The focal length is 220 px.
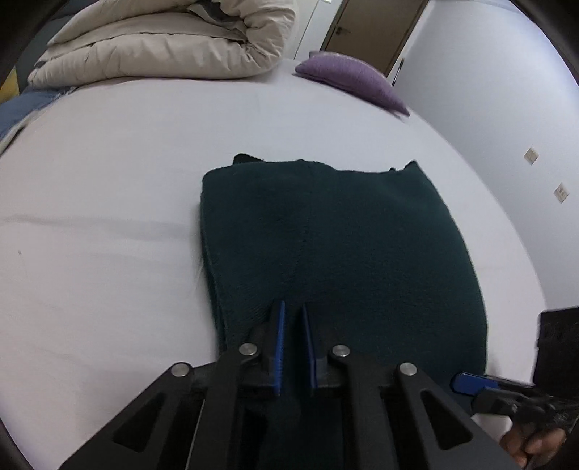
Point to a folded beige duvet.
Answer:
[162, 40]

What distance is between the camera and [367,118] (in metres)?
0.452

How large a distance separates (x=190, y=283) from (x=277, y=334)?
70 millimetres

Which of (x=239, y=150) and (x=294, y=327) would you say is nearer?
(x=294, y=327)

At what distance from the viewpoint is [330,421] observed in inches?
3.32

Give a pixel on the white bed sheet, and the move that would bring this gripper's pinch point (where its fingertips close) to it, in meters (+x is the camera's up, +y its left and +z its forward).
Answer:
(108,173), offset (0.106, 0.175, 0.020)

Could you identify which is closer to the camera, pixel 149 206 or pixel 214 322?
pixel 214 322

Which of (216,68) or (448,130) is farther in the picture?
(448,130)

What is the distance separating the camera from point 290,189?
150 mm

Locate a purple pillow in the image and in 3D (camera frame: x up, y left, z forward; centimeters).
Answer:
[354,80], at (54.0, -21.0, 54.0)

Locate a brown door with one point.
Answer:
(373, 28)

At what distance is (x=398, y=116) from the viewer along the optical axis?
0.622 meters

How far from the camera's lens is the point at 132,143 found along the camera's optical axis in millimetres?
182

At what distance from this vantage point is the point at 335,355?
0.074 metres

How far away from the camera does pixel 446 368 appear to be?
0.111 m

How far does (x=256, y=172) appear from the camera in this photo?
0.509ft

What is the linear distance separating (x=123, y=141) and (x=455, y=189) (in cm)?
60.9

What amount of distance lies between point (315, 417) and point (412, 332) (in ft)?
0.273

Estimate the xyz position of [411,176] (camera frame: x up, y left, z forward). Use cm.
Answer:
(7.7, -13.5, 20.7)

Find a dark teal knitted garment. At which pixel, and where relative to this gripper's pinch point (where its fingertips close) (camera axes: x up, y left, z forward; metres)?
(333, 239), offset (0.040, -0.029, 0.012)

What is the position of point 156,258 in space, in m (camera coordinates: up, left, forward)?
(-0.008, 0.089, 0.127)

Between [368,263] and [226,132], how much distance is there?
219mm
